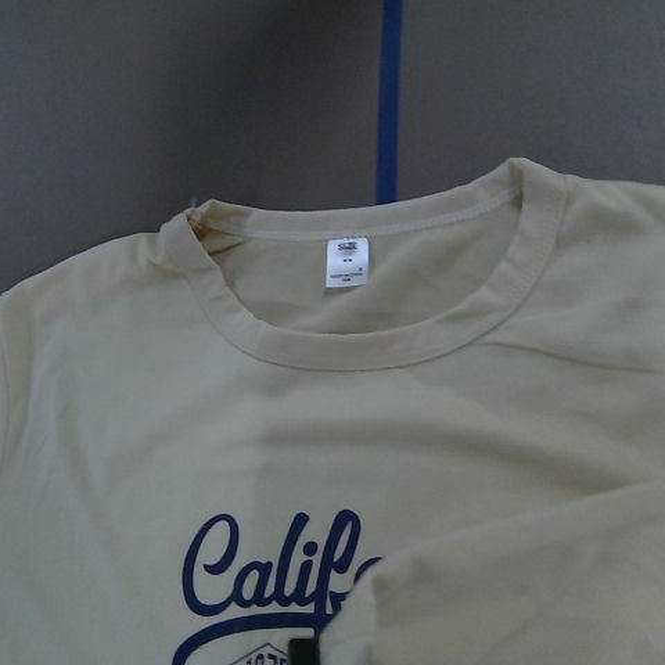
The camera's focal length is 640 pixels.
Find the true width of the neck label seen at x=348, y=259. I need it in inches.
0.9 inches.
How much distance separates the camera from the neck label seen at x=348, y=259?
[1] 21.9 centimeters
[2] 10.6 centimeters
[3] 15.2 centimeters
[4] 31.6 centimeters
[4]
